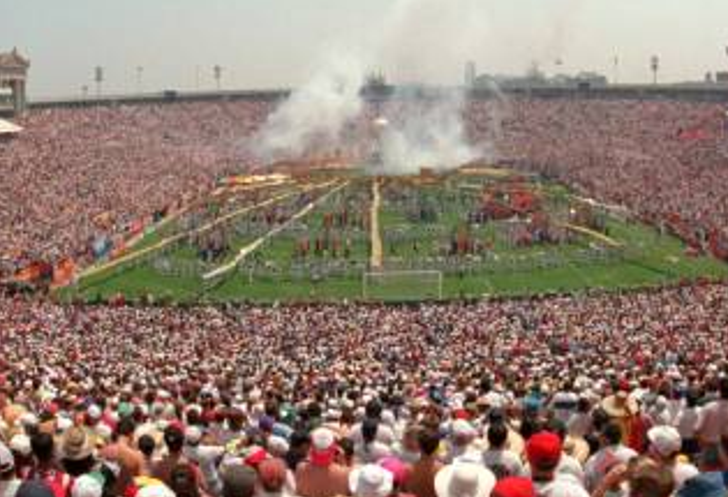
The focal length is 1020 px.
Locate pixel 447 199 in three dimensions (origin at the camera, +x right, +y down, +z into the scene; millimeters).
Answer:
(4984, -2917, 61016)

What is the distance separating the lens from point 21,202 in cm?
5616

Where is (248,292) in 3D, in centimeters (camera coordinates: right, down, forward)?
(-464, 174, 4169)

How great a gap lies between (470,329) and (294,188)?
3720 cm

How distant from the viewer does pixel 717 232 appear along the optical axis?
1822 inches

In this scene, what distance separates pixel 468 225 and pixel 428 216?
3.73m

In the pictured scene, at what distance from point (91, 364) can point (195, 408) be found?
11.0m

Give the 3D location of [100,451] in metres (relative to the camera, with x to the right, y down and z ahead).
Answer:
(-2.59, 1.99, 10.35)

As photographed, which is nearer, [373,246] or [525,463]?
[525,463]

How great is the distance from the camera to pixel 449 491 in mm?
6110

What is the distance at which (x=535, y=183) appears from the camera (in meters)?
67.9

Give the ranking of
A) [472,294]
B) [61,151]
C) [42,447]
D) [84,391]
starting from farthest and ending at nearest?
[61,151] → [472,294] → [84,391] → [42,447]

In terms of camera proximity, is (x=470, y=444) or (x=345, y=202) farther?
(x=345, y=202)

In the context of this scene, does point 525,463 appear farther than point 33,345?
No

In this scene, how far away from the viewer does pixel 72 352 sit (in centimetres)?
2738

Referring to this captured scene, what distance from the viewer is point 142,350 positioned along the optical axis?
2836cm

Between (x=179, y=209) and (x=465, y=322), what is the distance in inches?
1338

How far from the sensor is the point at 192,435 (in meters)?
11.5

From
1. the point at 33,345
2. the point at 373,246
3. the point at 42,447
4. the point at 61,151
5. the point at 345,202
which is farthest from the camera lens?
the point at 61,151

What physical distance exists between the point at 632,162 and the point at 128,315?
149ft

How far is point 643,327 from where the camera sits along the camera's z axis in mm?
28986

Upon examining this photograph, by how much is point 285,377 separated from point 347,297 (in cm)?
1853

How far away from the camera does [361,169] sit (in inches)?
3051
